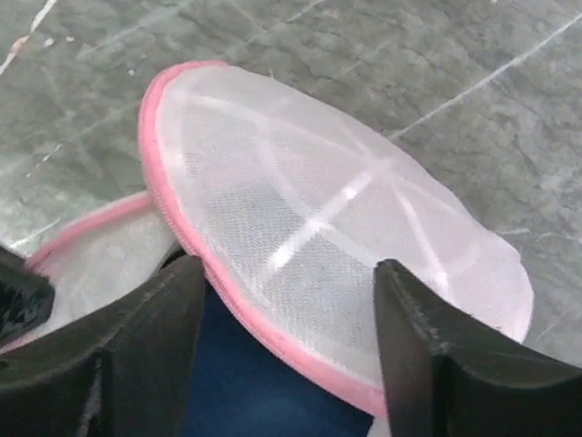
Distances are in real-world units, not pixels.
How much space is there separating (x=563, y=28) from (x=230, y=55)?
0.178 m

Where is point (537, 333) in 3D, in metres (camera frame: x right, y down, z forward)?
(0.140, 0.065, 0.308)

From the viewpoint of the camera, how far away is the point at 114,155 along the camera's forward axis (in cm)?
25.1

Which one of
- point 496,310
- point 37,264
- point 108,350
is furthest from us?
point 496,310

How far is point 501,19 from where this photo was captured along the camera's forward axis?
277mm

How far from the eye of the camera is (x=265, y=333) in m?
0.146

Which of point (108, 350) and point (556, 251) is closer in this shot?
point (108, 350)

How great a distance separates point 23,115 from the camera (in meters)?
0.241

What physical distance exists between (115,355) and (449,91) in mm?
236

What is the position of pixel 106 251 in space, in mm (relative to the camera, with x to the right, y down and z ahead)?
(-54, 10, 163)

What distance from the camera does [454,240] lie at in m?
0.180

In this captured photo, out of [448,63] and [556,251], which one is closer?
[448,63]

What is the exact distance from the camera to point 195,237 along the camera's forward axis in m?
0.152

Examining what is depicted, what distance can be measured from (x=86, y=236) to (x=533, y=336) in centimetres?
25.3

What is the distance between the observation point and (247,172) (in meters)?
0.167

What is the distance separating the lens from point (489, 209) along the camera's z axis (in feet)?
0.954

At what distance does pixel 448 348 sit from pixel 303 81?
0.199m

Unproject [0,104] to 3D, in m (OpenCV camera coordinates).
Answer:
(-0.125, -0.049, 0.239)

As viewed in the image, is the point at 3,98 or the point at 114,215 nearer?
the point at 114,215

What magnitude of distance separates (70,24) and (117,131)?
49 millimetres

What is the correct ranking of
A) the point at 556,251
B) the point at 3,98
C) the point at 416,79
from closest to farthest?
1. the point at 3,98
2. the point at 416,79
3. the point at 556,251

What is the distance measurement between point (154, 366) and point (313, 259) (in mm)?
62

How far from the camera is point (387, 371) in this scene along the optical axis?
128mm
